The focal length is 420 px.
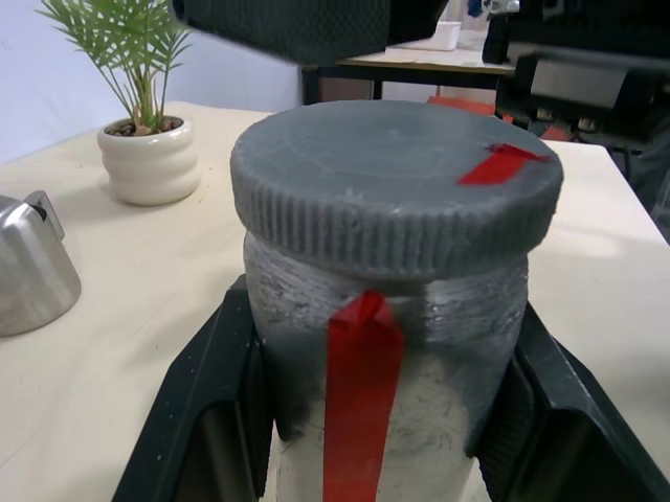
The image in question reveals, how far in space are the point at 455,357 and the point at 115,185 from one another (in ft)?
1.530

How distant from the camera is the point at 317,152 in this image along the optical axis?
0.061 m

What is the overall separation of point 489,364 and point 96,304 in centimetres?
33.5

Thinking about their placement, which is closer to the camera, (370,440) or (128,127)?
(370,440)

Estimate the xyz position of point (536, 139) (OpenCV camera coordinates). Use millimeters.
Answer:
(33, -18, 67)

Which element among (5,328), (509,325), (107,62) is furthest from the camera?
(107,62)

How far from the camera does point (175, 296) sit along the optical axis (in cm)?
32.9

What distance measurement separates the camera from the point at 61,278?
305 millimetres

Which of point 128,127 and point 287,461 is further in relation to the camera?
point 128,127

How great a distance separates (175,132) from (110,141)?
0.063 metres

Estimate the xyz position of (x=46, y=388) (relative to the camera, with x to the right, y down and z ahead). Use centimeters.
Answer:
(-18.0, 8.6, 25.3)

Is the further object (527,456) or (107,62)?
(107,62)

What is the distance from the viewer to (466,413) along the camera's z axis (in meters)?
0.064

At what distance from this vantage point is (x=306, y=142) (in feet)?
0.209

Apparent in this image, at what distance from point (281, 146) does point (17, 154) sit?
68.3 centimetres

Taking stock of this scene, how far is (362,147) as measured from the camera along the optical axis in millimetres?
63

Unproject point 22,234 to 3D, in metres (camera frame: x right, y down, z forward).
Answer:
(-0.211, -0.011, 0.274)

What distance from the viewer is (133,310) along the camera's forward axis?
0.316 meters

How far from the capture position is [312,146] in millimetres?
62

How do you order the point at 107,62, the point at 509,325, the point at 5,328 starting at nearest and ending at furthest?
the point at 509,325
the point at 5,328
the point at 107,62

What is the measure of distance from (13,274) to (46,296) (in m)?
0.028

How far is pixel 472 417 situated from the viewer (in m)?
0.065
